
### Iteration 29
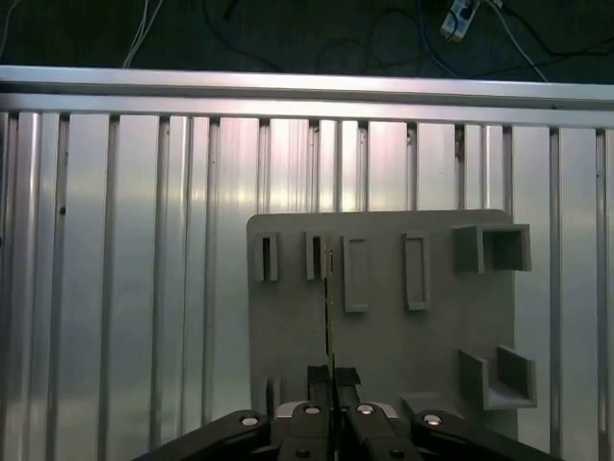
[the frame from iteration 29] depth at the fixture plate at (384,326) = 29.3 centimeters
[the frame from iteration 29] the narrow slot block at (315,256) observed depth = 28.3 centimeters

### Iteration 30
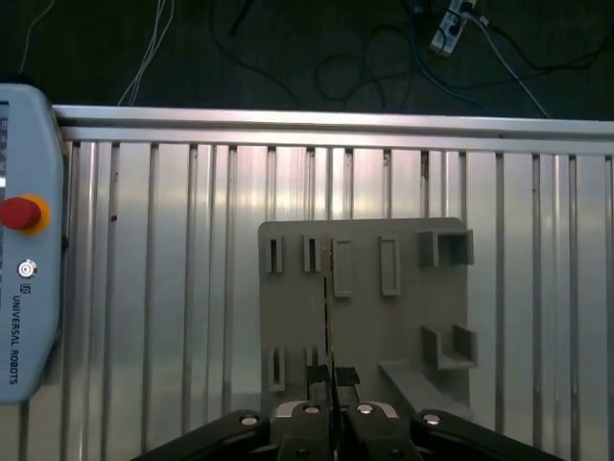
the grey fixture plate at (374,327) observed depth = 37.7 centimeters
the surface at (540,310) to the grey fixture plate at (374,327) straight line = 17.6 centimeters

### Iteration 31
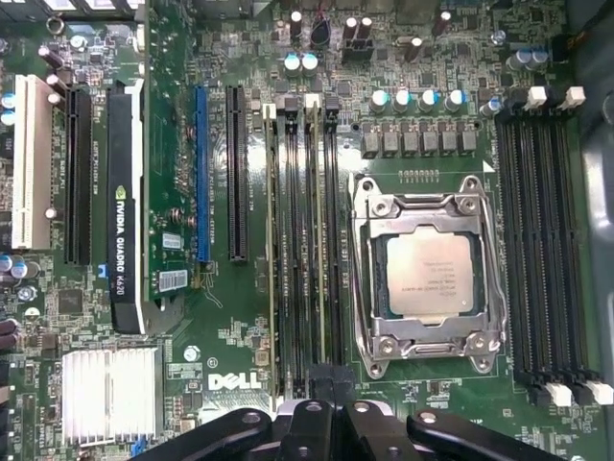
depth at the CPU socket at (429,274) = 19.1 centimeters
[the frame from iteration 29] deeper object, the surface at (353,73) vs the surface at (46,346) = The surface at (353,73)
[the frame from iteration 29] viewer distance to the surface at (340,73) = 115.0 centimeters
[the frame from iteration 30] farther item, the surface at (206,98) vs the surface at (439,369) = The surface at (206,98)
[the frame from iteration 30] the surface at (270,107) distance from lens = 122.6 centimeters
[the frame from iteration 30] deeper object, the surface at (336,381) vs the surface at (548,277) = The surface at (548,277)
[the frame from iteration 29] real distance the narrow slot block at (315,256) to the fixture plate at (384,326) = 7.6 centimeters
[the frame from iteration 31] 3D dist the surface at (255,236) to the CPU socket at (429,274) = 9.0 centimeters
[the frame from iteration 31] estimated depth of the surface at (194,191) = 18.2 centimeters
